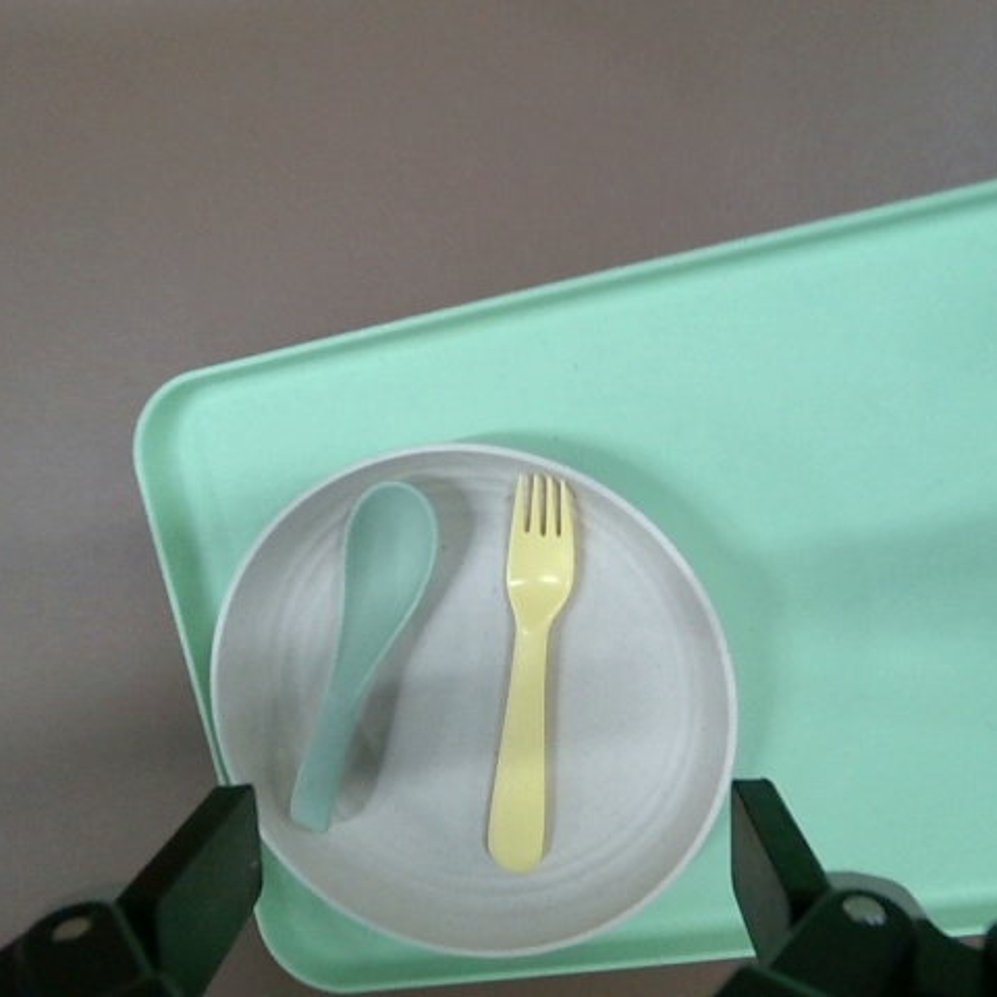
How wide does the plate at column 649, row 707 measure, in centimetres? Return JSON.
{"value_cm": 19.4}
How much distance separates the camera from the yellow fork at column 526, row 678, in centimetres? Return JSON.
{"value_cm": 30.7}
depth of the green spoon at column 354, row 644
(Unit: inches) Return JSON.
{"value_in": 12.0}
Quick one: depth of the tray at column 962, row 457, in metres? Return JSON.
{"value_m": 0.283}
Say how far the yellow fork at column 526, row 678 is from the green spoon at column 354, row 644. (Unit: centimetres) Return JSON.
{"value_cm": 6.7}
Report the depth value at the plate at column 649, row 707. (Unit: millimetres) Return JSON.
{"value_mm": 310}
